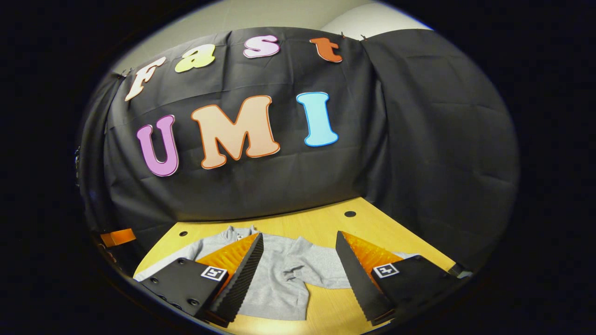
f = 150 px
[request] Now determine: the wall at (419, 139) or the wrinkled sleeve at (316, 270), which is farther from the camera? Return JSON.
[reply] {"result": "wall"}
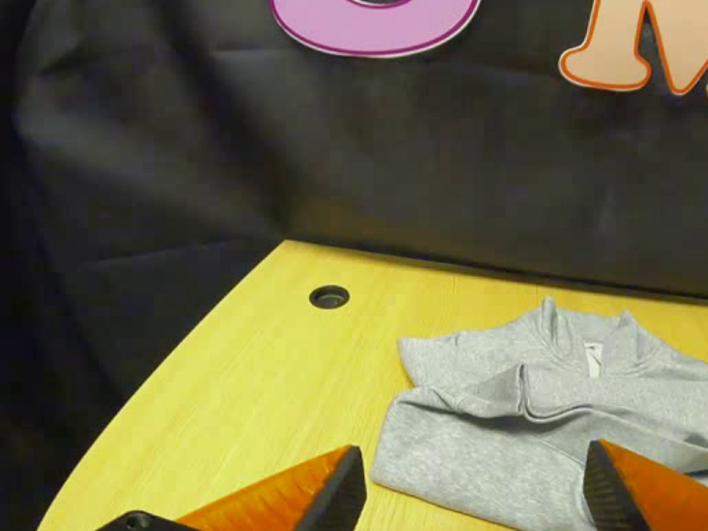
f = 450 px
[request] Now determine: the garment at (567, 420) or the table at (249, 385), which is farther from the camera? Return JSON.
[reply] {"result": "table"}
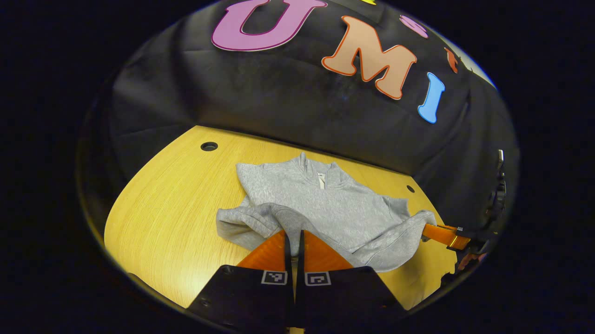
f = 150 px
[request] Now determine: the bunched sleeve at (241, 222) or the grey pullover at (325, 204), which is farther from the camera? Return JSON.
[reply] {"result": "grey pullover"}
